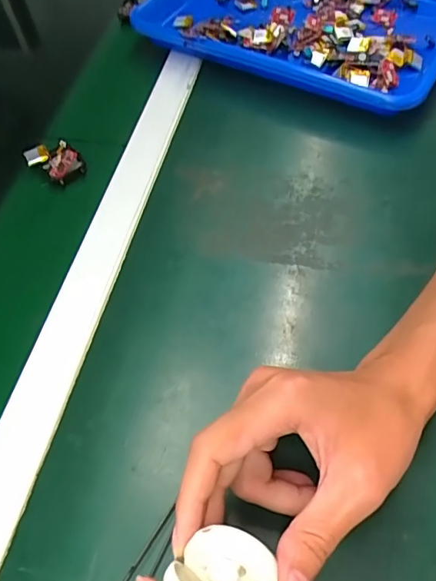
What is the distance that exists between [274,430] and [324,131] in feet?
1.14

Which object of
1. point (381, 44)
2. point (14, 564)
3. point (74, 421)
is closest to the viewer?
point (14, 564)

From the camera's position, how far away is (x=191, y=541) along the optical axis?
213mm

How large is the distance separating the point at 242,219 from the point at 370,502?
0.803 feet

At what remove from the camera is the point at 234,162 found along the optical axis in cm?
42.5

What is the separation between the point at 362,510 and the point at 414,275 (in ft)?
0.69

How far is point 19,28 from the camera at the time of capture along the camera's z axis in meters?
2.09

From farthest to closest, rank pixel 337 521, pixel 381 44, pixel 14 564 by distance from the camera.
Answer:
pixel 381 44
pixel 14 564
pixel 337 521

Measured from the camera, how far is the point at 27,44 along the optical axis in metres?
2.15

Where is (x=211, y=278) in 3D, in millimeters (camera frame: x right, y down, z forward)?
(-5, -9, 366)

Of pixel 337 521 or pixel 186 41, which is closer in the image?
pixel 337 521

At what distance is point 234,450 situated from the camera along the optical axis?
0.708ft

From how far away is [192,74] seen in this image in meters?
0.51

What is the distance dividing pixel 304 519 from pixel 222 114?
1.294ft

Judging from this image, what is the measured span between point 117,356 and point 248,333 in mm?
97

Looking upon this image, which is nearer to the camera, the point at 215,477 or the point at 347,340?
the point at 215,477

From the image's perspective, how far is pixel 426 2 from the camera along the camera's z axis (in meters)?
0.55

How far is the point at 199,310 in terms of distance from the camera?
1.141 feet

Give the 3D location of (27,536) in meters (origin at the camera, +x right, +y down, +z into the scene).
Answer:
(-0.114, 0.147, 0.277)

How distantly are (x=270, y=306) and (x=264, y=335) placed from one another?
2.5cm

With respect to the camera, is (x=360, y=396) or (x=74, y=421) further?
(x=74, y=421)

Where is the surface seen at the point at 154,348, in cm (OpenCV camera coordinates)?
(-4.5, 4.2, 33.5)

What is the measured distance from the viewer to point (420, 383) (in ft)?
0.83
